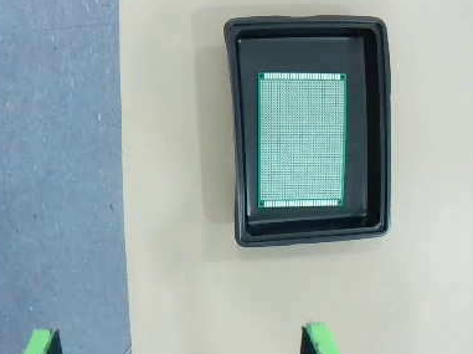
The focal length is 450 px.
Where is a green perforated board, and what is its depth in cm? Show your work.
Position in the image: (301, 104)
Endpoints: (302, 73), (302, 206)
Size in the image = 206 - 73 = 133 px
True size ≈ 11.9 cm
Depth = focal length × true size / size in the image = 450 × 11.9 / 133 = 40.3 cm
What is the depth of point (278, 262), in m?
0.41
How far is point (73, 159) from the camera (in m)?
1.29
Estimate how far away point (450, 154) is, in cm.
38.1
